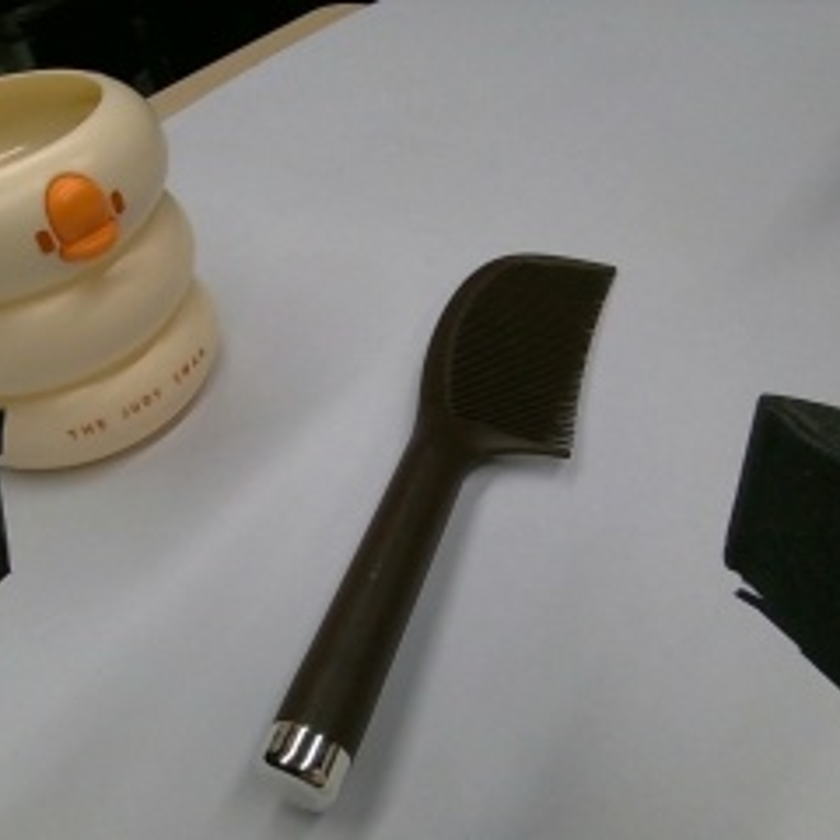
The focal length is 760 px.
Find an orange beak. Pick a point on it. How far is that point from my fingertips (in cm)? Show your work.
Where the fingertips would meet: pixel (379, 433), depth ~ 11.2 cm
Orange beak: pixel (78, 211), depth ~ 19.2 cm
Forward = object depth - fingertip depth = 19.2 - 11.2 = 8.0 cm
Right of the fingertips ~ -6.9 cm
Down from the fingertips ~ -5.5 cm
Distance = sqrt(forward**2 + right**2 + down**2) = sqrt(8.0**2 + (-6.9)**2 + (-5.5)**2) = 11.9 cm
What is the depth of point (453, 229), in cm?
32.1
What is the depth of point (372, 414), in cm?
24.7
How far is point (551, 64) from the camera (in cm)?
43.3
